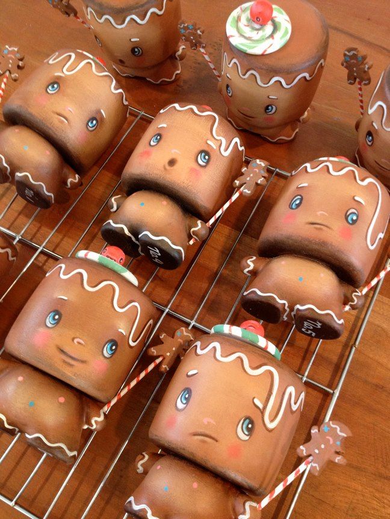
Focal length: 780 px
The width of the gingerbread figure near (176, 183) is 7.7 cm.
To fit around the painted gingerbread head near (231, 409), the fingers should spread 10.1 cm.
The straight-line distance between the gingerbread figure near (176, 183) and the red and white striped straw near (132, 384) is 15.3 cm.
